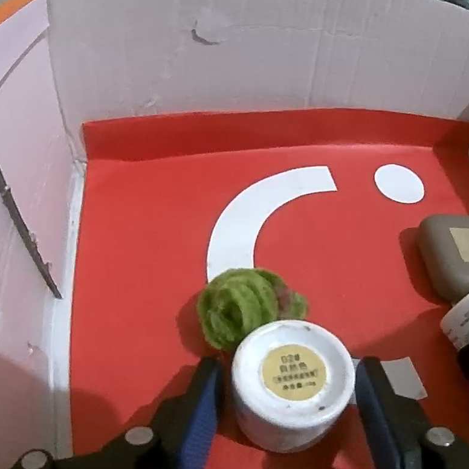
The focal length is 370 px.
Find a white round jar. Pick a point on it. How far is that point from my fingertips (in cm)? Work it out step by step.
Where the fingertips would meet: pixel (288, 368), depth ≈ 13.1 cm
White round jar: pixel (292, 385), depth ≈ 10.2 cm
Forward = object depth - fingertip depth = 10.2 - 13.1 = -2.9 cm
Right of the fingertips ≈ 0.1 cm
Down from the fingertips ≈ -0.3 cm
Straight-line distance = √(forward² + right² + down²) = √((-2.9)² + 0.1² + (-0.3)²) = 2.9 cm
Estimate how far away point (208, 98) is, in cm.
17.4
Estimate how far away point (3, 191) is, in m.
0.091
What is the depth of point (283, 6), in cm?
14.4
